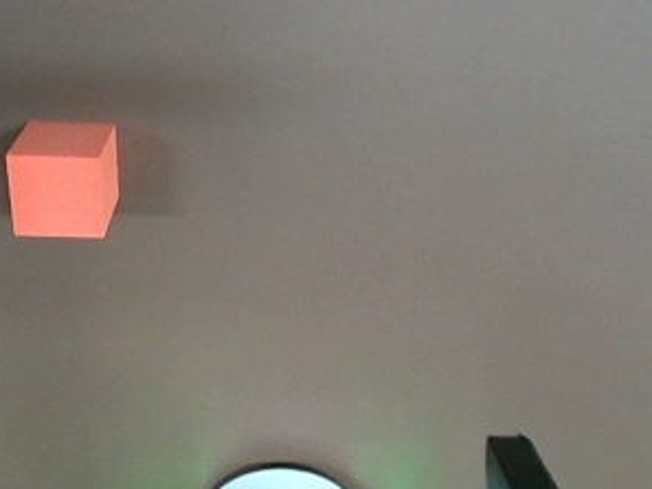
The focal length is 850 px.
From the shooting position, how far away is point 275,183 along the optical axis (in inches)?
24.39

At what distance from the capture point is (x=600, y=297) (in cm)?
67.7

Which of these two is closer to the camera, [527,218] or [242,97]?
[242,97]

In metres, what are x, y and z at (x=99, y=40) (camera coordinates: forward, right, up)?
(0.561, -0.154, 0.139)

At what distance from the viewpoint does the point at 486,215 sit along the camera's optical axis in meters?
0.638

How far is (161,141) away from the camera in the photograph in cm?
60.1

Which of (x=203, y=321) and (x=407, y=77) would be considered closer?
(x=407, y=77)

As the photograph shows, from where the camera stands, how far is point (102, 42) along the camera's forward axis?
56.2 centimetres

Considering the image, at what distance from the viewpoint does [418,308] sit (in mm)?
677

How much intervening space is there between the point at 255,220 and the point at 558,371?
0.280 metres

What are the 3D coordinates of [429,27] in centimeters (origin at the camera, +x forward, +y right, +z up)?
(56.4, 6.9, 14.7)

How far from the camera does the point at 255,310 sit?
0.675 metres

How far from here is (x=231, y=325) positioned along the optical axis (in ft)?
2.236

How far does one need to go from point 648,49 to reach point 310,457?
1.408 feet

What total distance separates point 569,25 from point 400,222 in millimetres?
185

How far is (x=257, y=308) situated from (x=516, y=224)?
20.8 cm

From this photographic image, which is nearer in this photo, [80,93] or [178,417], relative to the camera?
[80,93]

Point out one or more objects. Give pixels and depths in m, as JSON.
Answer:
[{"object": "orange block", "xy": [64, 178], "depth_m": 0.553}]
